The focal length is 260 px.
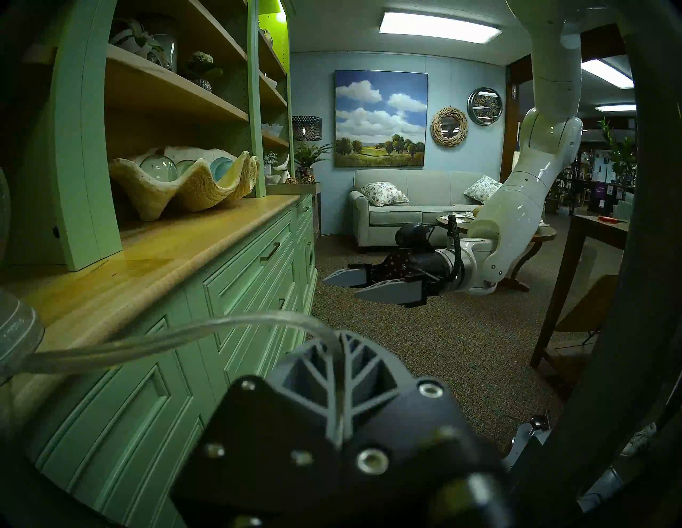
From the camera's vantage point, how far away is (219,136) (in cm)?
105.0

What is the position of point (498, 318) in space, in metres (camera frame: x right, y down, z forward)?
(1.029, 0.346, 1.598)

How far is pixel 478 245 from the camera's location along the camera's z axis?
0.41 metres

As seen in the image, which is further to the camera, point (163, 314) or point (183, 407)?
point (183, 407)

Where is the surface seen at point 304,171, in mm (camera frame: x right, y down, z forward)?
(-364, -957, 2587)

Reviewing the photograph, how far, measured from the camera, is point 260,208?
804mm

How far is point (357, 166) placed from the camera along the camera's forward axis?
3.29 metres

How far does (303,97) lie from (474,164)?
7.975 ft

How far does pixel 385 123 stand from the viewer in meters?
3.13

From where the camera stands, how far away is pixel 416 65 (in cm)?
292.0

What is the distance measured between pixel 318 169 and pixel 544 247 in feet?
10.03

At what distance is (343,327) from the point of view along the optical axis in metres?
1.53

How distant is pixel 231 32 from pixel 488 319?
205.4cm

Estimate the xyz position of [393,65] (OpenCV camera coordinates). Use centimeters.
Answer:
(65.6, -247.8, 291.0)

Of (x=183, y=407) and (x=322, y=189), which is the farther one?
(x=322, y=189)

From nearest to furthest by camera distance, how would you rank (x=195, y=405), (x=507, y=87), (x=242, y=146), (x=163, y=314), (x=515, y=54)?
(x=163, y=314), (x=195, y=405), (x=242, y=146), (x=515, y=54), (x=507, y=87)

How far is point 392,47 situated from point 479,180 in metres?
1.97

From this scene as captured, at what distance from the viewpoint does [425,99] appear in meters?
3.06

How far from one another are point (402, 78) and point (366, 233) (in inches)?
80.38

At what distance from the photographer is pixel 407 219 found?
273.4 centimetres

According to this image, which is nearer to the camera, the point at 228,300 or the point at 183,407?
the point at 183,407

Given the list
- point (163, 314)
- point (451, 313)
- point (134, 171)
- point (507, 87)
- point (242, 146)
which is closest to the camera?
point (163, 314)

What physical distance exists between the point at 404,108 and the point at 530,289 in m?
2.55
